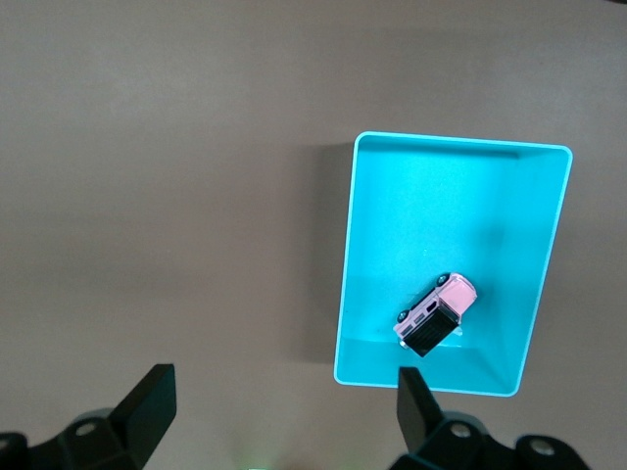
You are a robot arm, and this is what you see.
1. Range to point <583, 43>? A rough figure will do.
474 millimeters.
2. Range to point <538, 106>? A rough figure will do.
493 millimeters.
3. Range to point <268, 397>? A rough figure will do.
609 millimeters.
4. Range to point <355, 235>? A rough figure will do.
539 millimeters.
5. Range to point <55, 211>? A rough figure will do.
552 millimeters.
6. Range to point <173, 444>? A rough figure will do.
638 millimeters.
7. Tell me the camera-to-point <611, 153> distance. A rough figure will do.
502 millimeters.
